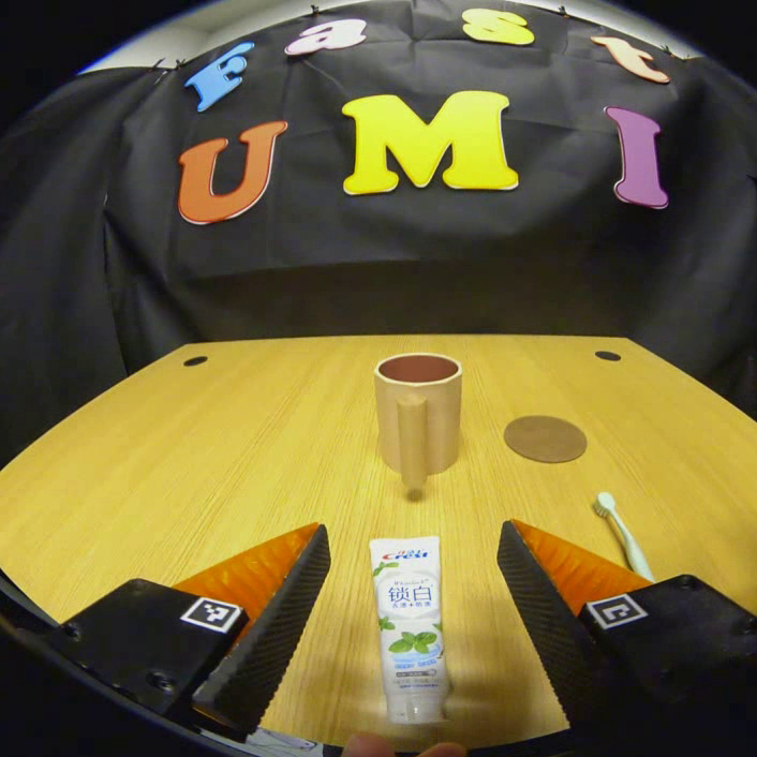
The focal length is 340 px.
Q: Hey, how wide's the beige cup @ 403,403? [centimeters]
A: Something like 6.6 cm.
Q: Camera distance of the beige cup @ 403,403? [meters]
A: Approximately 0.238 m.
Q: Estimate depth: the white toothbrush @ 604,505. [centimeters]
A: Maybe 23.1 cm.
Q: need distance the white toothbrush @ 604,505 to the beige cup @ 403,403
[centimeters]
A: It comes to 18.4 cm.
